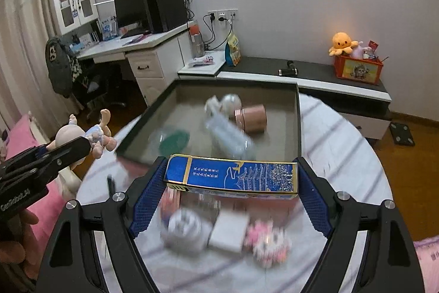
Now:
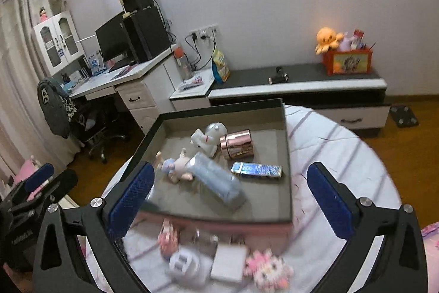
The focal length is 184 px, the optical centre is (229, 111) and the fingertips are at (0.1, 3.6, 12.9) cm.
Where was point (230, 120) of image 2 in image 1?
[244, 95]
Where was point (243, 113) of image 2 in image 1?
[258, 91]
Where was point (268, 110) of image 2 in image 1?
[282, 92]
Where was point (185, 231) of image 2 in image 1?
[188, 193]
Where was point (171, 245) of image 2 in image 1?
[173, 206]
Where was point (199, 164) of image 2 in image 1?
[217, 126]
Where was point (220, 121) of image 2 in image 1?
[237, 93]
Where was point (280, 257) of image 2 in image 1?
[281, 229]
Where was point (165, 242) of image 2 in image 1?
[168, 201]
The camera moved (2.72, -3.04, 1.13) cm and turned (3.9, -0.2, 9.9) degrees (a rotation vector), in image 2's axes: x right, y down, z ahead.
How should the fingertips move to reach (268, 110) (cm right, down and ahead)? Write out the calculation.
Match in image 1: (282, 92)
Lens distortion: too large to triangulate
Depth by eye: about 35.3 cm
Right of the camera: about 7.6 cm
Down from the camera: about -0.3 cm
Offset = (right, down, depth) - fingertips = (7.6, -0.3, 35.3) - (0.1, 3.6, 12.9) = (7.5, -3.9, 22.4) cm
Is that point where the fingertips would close? no
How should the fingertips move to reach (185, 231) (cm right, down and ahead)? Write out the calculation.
Match in image 1: (188, 193)
Lens distortion: too large to triangulate
Depth by eye: about 20.4 cm
Right of the camera: about -5.9 cm
Down from the camera: about 16.2 cm
Offset = (right, down, depth) - fingertips = (-5.9, 16.2, 20.4) - (0.1, 3.6, 12.9) = (-6.0, 12.6, 7.5) cm
Is that point where the fingertips would close? no
